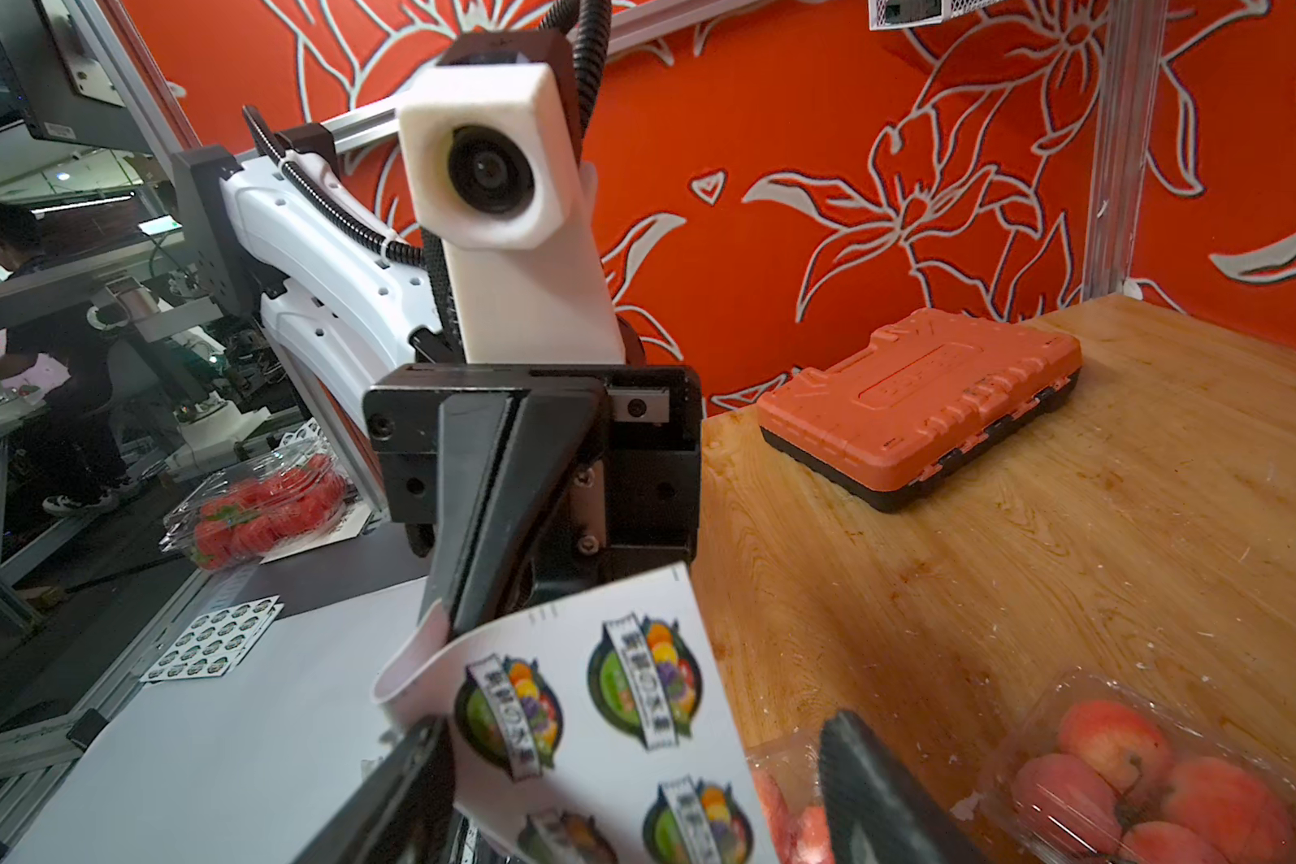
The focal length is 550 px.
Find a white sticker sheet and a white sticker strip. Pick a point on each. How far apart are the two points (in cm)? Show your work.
White sticker sheet: at (604, 781), depth ≈ 8.5 cm
White sticker strip: at (486, 670), depth ≈ 8.8 cm
Gap in the image plane ≈ 2.5 cm
Depth gap = 8.8 − 8.5 = 0.3 cm
Distance = √(gap in the image plane² + depth gap²) = √(2.5² + 0.3²) = 2.5 cm
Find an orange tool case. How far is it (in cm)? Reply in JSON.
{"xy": [886, 418], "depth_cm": 51.5}
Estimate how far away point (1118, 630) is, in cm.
35.3
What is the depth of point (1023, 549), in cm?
42.4
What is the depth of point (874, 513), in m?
0.499
